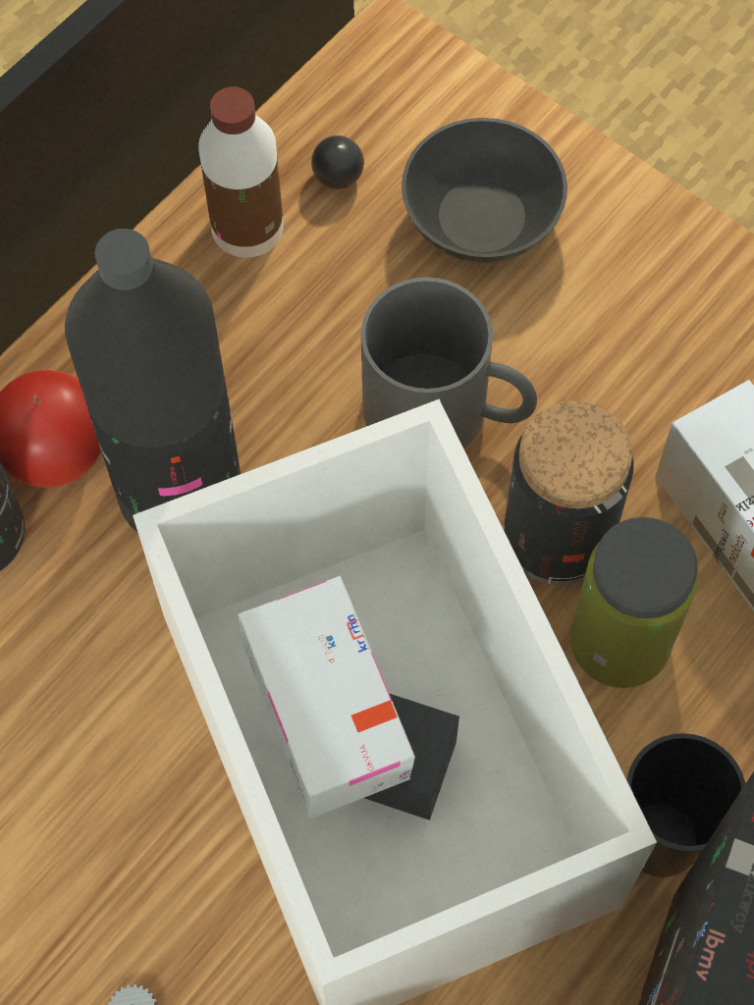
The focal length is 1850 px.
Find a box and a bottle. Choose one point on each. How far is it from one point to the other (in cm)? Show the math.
Box: at (326, 697), depth ≈ 109.8 cm
Bottle: at (151, 375), depth ≈ 106.9 cm
Offset in the image plane ≈ 21.4 cm
Depth offset = 109.8 − 106.9 = 2.9 cm
Straight-line distance = √(offset in the image plane² + depth offset²) = √(21.4² + 2.9²) = 21.6 cm
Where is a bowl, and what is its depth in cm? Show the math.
Position in the image: (484, 189)
Edges: (402, 190), (566, 190)
Size in pixels = 566 − 402 = 164 px
Real size ≈ 12.1 cm
Depth = focal length × real size / size in pixels = 1850 × 12.1 / 164 = 136.5 cm
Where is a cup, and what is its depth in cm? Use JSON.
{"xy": [682, 797], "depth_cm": 118.5}
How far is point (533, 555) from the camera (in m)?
1.23
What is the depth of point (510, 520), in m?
1.23
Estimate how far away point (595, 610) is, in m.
1.15
